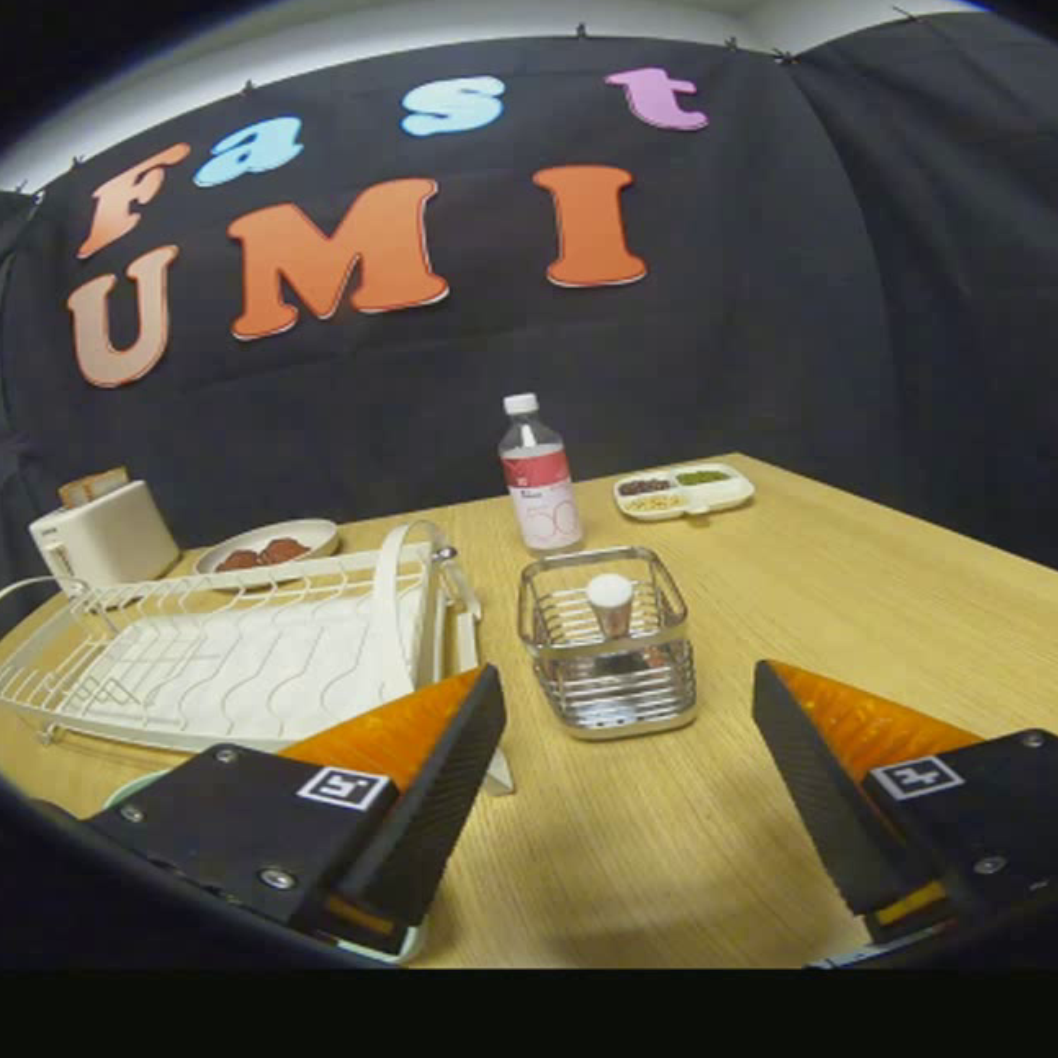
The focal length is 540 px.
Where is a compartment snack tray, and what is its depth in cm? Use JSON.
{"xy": [684, 491], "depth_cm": 60.8}
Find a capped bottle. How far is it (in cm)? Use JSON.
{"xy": [540, 478], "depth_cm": 47.5}
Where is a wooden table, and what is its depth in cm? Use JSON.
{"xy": [936, 650], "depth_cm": 27.2}
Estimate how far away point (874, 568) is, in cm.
40.2
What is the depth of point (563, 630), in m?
0.278
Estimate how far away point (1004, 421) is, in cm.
66.3
